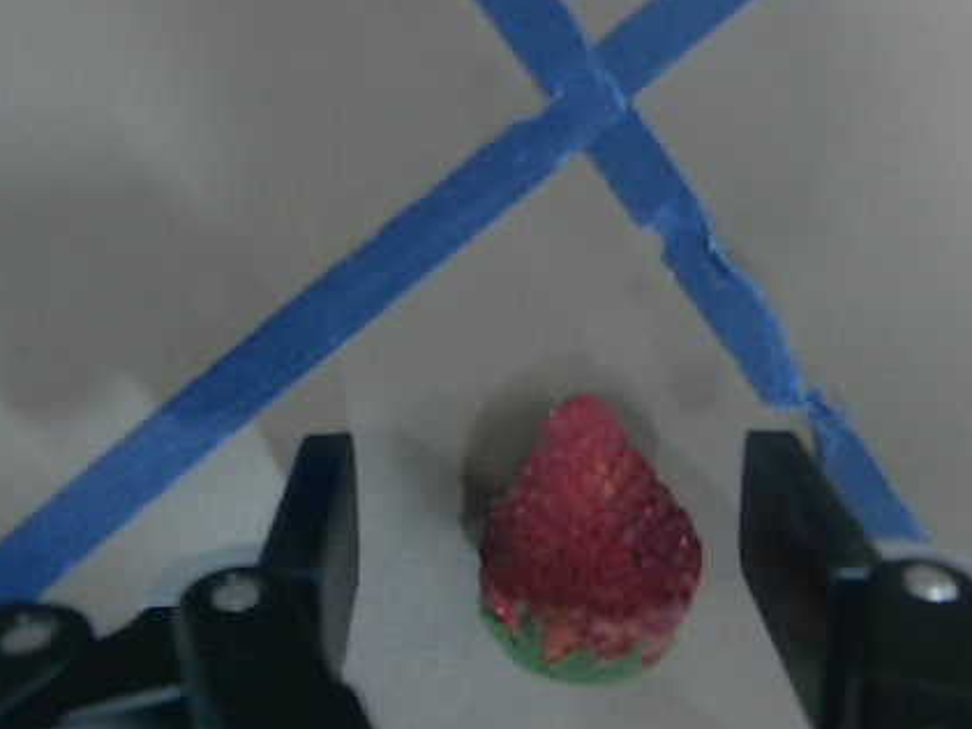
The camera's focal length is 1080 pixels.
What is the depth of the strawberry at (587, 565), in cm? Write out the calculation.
True size: about 3.2 cm
Edge pixels: (528, 666), (648, 464)
Apparent size = sqrt((648 - 528)^2 + (666 - 464)^2) = 235 px
Distance = focal length * true size / apparent size = 1080 * 3.2 / 235 = 14.7 cm
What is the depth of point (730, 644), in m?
0.183
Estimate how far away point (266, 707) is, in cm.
8.5
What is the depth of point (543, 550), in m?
0.145
